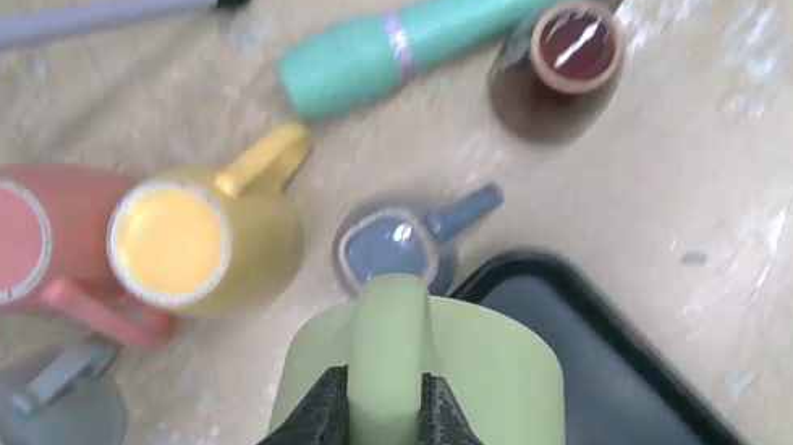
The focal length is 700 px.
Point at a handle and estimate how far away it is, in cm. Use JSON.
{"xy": [269, 162], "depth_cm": 33.8}
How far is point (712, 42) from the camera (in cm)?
39.6
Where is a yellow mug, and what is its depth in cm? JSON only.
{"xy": [206, 235], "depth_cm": 30.4}
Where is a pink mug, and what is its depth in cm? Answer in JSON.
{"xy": [21, 219], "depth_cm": 30.6}
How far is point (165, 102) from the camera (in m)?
0.405
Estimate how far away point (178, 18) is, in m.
0.402
